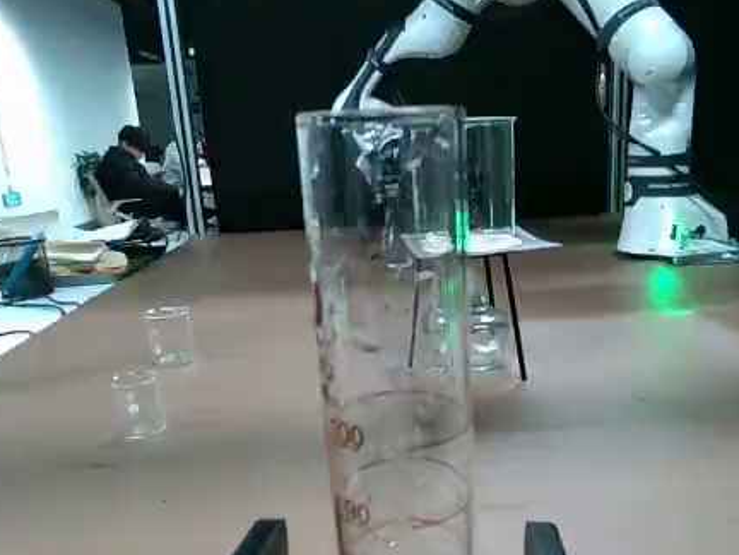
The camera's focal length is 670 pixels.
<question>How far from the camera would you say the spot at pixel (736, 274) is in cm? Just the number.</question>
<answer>99.9</answer>
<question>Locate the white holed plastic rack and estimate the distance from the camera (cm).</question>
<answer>Not found.</answer>
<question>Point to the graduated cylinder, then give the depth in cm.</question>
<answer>(404, 322), 12.4cm</answer>
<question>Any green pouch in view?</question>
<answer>No.</answer>
